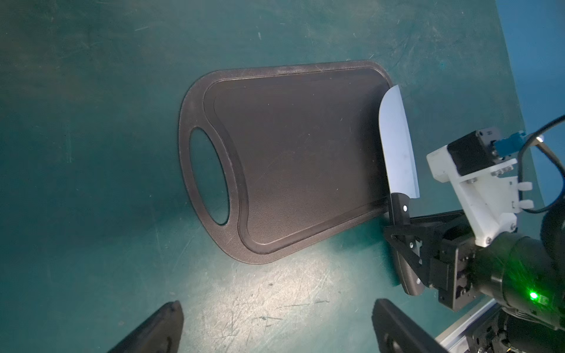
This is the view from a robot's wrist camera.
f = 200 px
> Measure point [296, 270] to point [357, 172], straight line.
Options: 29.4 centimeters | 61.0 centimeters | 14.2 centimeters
14.2 centimeters
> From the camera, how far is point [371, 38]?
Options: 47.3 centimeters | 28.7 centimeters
28.7 centimeters
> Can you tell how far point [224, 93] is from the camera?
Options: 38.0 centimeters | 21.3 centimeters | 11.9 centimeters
21.3 centimeters
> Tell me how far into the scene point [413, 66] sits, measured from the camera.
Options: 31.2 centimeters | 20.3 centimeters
31.2 centimeters
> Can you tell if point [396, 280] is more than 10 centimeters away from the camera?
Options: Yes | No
Yes
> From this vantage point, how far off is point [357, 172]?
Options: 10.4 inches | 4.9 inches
10.4 inches
